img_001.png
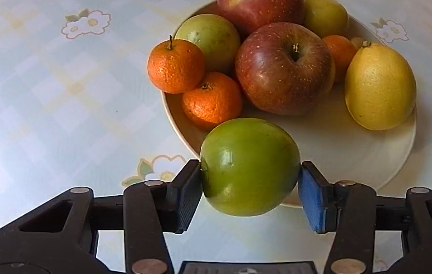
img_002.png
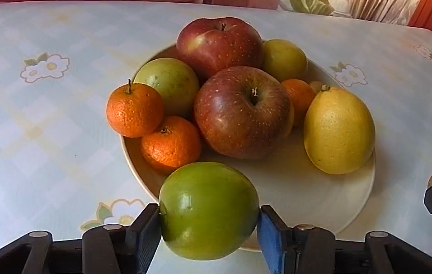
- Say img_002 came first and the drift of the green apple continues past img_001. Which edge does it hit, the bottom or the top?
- the top
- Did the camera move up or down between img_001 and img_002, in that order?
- up
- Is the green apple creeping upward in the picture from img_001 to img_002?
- no
